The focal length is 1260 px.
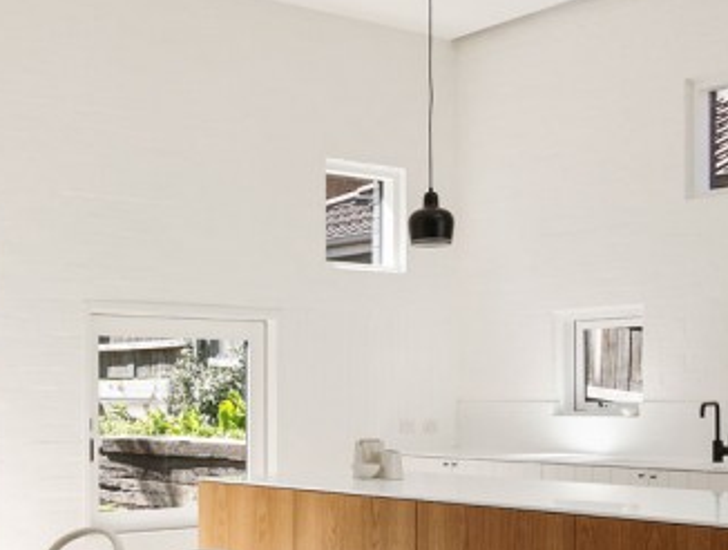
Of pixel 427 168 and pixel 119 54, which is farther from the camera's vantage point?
pixel 427 168

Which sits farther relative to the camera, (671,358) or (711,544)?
(671,358)

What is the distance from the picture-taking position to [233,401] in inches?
259

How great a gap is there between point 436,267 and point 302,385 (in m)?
1.26

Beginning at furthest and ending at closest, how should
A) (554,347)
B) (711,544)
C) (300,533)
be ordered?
(554,347), (300,533), (711,544)

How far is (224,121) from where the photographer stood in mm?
6577

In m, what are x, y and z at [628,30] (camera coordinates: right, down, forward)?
(1.34, -1.24, 6.95)

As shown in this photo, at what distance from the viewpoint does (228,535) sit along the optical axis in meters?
4.98

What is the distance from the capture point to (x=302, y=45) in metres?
6.96

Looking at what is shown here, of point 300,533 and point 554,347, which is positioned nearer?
point 300,533

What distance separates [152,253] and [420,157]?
200 cm

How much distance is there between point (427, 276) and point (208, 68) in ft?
6.06

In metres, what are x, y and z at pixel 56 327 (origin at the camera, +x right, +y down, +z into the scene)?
(-1.44, 0.24, 5.81)

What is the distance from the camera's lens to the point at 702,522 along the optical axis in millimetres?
3287

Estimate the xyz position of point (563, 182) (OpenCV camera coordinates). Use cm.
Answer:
(107, -49, 719)

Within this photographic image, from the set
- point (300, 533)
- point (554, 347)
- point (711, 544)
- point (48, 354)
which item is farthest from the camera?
point (554, 347)

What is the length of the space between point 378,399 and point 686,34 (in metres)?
2.43

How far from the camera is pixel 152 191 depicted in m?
6.24

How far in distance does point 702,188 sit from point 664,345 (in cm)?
80

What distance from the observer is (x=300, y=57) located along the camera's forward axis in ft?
22.8

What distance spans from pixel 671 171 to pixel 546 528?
11.2ft

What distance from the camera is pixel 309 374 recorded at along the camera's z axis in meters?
6.83

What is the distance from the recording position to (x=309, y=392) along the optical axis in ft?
22.3
